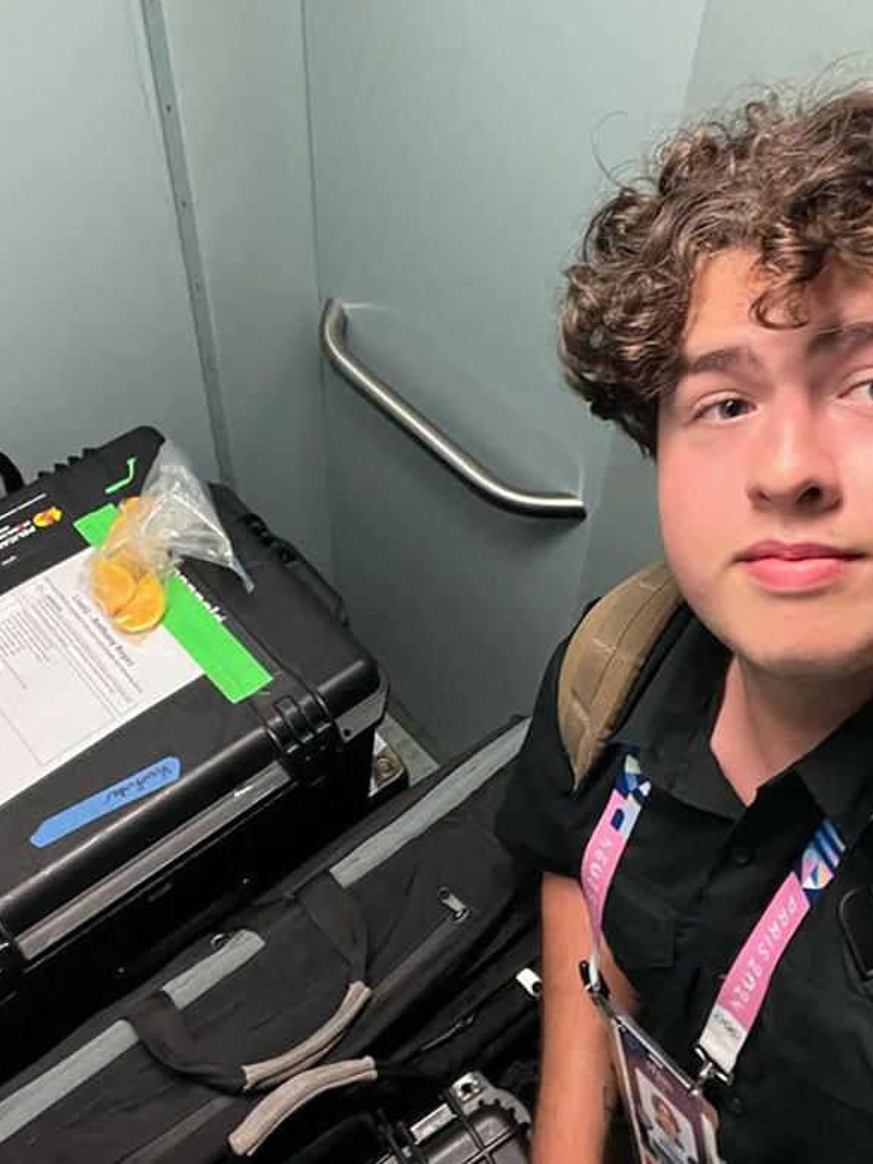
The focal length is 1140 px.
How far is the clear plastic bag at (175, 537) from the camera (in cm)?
95.5
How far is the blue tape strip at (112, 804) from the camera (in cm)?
82.5
